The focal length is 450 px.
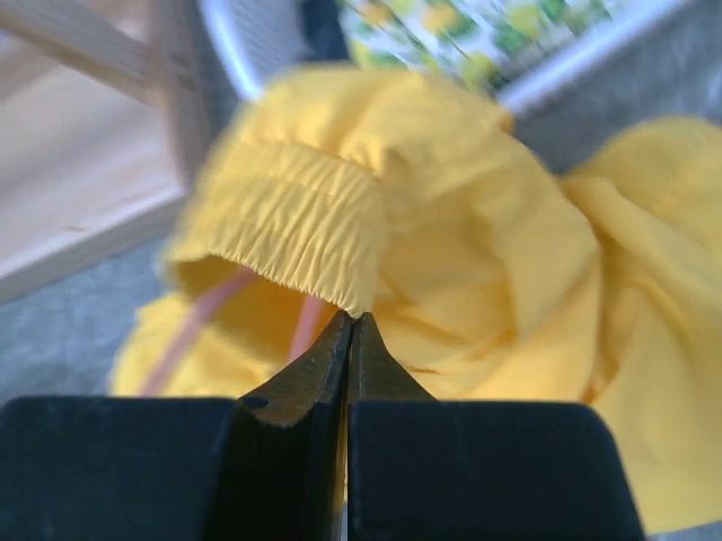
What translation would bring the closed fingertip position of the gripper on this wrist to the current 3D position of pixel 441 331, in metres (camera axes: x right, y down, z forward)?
(0.039, 0.012, 0.059)

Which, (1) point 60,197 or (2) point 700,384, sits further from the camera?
(1) point 60,197

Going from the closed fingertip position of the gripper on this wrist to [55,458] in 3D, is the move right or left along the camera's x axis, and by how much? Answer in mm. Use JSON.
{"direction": "left", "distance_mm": 17}

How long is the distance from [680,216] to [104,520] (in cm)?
27.9

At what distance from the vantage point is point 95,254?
407 millimetres

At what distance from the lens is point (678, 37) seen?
27.2 cm

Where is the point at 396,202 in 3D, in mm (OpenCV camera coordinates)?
(10, -24, 164)

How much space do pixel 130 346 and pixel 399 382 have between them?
28.9cm

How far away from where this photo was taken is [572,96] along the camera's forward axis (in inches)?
11.43

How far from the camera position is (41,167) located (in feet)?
1.518

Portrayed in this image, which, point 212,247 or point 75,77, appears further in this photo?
point 75,77

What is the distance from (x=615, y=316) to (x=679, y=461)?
74mm

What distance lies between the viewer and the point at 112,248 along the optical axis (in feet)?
1.331

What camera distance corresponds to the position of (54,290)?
450mm

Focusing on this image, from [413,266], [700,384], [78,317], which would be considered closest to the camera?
[413,266]

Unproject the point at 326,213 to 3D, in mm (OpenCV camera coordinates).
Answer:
(-15, -18, 149)

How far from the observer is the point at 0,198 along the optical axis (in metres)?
0.482

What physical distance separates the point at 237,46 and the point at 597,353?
0.923 ft

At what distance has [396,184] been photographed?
6.40 inches

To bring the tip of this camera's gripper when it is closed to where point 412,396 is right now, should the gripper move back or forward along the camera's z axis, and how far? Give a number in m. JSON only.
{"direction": "back", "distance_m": 0.070}

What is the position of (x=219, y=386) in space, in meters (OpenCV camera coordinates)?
(-0.091, 0.072, 0.268)

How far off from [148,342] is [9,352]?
0.285 metres

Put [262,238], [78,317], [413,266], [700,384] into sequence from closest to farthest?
[262,238] → [413,266] → [700,384] → [78,317]

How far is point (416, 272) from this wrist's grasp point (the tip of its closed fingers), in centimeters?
5.5

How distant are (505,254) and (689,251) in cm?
10.1

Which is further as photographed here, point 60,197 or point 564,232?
point 60,197

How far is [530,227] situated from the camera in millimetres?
195
